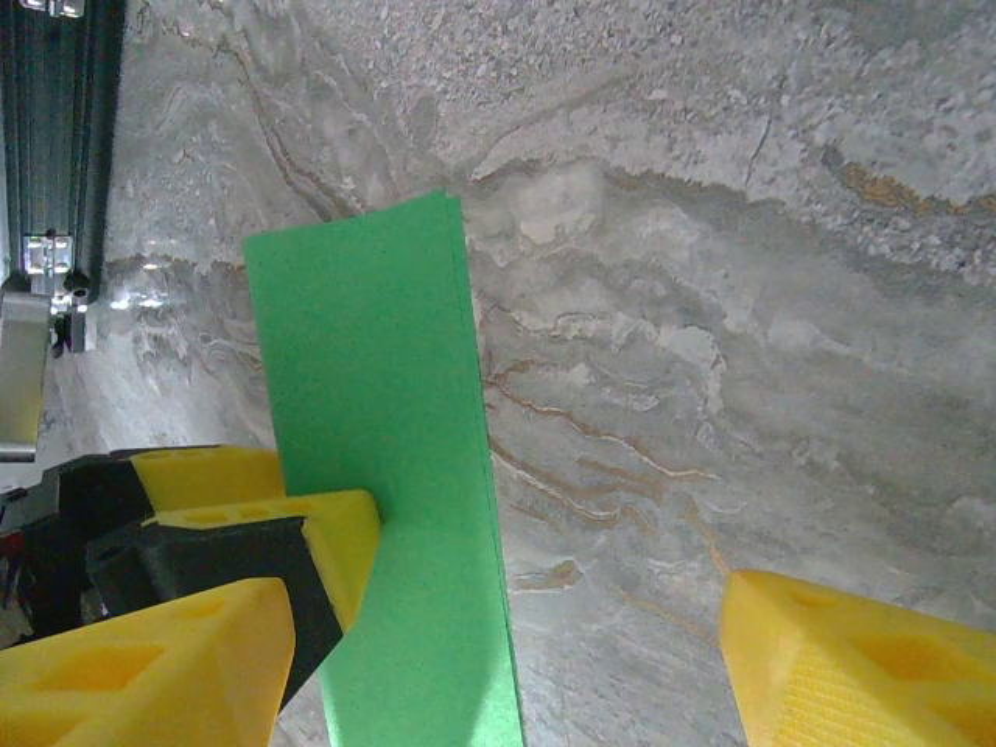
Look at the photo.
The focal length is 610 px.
Taken left-right from the claw, the paper at pixel (382, 467) is located 0.037 m to the left.
The remaining forward travel before the fingers are even with the paper at pixel (382, 467) is 0.087 m.
